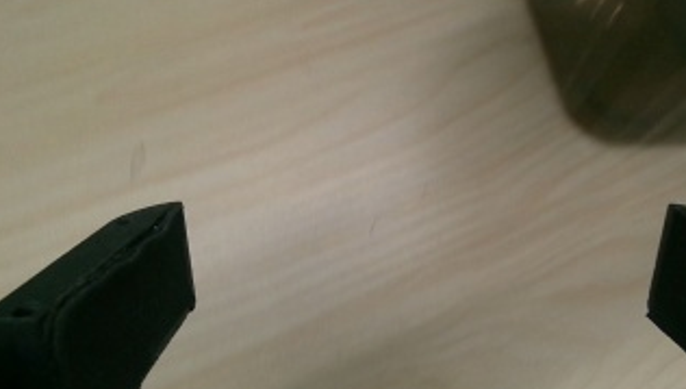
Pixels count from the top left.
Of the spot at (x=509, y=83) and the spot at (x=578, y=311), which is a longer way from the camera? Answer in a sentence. Between the spot at (x=578, y=311) and the spot at (x=509, y=83), the one that lies farther from the camera is the spot at (x=509, y=83).
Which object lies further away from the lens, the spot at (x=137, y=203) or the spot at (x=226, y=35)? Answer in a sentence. Of the spot at (x=137, y=203) and the spot at (x=226, y=35), the more distant from the viewpoint is the spot at (x=226, y=35).
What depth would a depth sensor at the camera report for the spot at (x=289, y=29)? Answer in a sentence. The spot at (x=289, y=29) appears at a camera distance of 9.3 in.
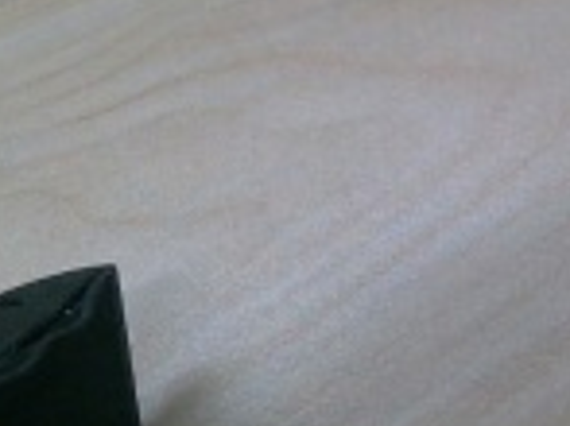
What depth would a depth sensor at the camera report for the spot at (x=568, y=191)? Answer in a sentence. The spot at (x=568, y=191) appears at a camera distance of 4.1 in.
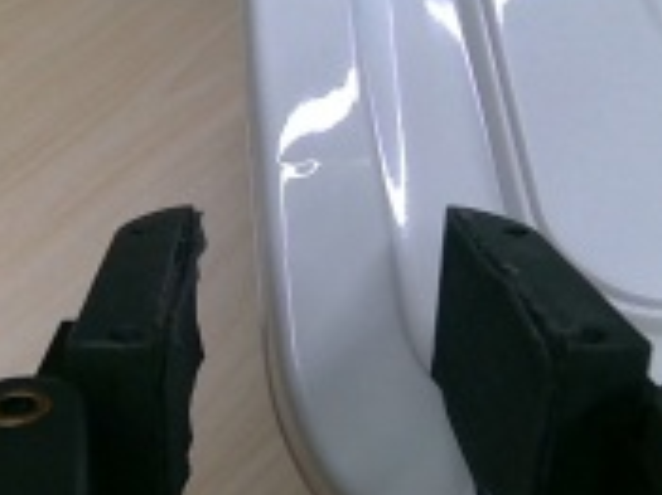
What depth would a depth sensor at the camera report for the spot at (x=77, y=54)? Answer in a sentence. The spot at (x=77, y=54) appears at a camera distance of 11.0 in.
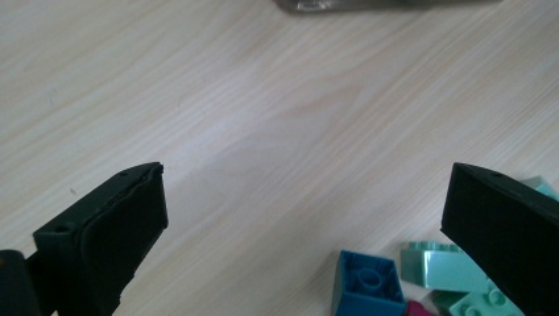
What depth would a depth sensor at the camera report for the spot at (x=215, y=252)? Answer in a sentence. The spot at (x=215, y=252) appears at a camera distance of 7.2 in.
